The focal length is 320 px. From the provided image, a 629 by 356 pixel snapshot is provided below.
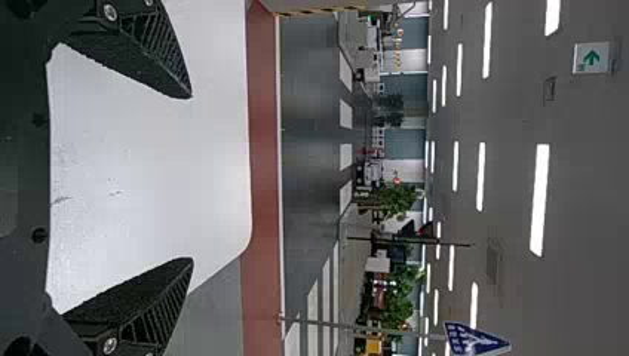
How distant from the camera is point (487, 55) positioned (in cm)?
584.9

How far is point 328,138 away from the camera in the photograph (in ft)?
18.708

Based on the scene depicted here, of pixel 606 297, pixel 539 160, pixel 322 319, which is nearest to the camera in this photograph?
pixel 606 297

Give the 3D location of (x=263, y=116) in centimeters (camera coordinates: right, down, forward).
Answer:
(-47.9, -51.5, 275.7)

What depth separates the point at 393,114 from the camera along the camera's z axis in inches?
509.78

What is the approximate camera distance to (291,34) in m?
3.448

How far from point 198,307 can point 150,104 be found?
1.778m

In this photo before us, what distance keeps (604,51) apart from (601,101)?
0.404 meters

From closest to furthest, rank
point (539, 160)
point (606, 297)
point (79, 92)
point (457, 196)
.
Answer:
1. point (79, 92)
2. point (606, 297)
3. point (539, 160)
4. point (457, 196)

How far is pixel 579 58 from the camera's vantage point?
2.484m

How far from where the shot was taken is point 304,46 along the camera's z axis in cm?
401.2

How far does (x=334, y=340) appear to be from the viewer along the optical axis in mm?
6380

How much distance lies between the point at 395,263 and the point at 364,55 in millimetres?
8929

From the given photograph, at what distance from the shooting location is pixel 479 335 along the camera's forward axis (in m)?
2.733

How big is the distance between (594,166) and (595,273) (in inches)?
34.66

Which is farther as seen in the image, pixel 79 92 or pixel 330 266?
pixel 330 266

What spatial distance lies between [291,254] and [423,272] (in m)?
11.322

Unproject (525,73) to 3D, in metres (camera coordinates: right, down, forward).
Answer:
(2.652, -1.326, 4.099)

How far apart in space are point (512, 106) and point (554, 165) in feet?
5.004

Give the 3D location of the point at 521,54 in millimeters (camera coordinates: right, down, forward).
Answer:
(2700, -1638, 4264)

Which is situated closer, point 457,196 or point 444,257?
point 457,196

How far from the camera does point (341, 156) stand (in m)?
7.137

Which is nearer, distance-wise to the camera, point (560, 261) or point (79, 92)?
point (79, 92)
